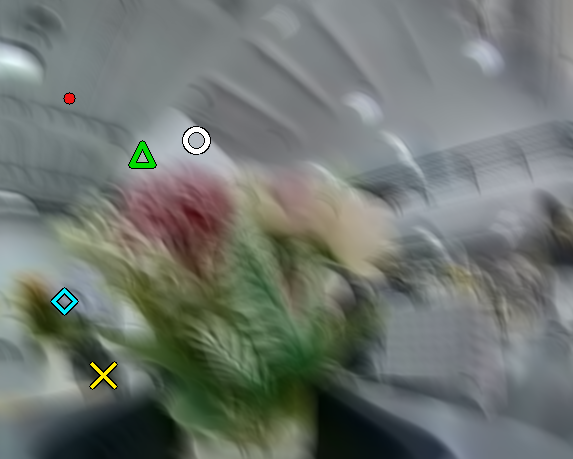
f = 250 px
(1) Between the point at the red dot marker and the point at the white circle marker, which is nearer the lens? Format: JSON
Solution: {"estimate": "point at the red dot marker"}
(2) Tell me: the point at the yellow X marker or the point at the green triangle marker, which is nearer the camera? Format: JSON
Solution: {"estimate": "point at the yellow X marker"}
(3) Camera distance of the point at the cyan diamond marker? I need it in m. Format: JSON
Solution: {"estimate_m": 0.37}
